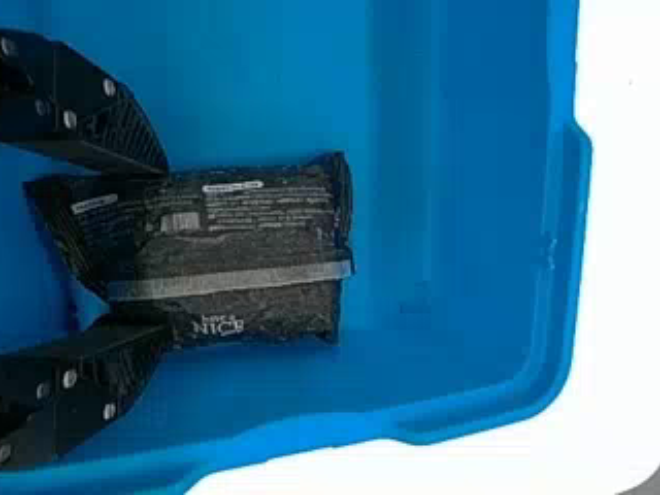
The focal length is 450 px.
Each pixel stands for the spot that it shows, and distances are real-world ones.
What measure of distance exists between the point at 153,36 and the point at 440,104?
13.7cm

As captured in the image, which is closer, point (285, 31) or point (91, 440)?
point (91, 440)

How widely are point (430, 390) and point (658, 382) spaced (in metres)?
0.246

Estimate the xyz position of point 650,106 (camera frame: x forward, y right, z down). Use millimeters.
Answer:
(286, 201, -89)

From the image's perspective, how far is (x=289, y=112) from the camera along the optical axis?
211 millimetres

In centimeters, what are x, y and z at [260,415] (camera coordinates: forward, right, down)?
(16.6, -2.6, 6.3)

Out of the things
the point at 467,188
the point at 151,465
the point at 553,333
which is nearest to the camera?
the point at 151,465

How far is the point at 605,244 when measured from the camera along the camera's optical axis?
29.2 cm

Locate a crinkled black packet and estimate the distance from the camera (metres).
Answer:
(232, 242), 0.180 metres

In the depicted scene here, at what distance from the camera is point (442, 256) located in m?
0.236

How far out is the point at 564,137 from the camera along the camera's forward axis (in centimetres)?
18.3

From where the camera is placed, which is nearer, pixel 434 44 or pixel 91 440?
pixel 91 440

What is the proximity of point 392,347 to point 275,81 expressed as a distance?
139 mm

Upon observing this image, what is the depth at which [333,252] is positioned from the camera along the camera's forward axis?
0.629ft

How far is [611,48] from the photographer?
0.883 ft

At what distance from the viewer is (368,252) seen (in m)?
0.237

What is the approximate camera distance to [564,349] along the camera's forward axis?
0.622 feet

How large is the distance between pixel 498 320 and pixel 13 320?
214mm
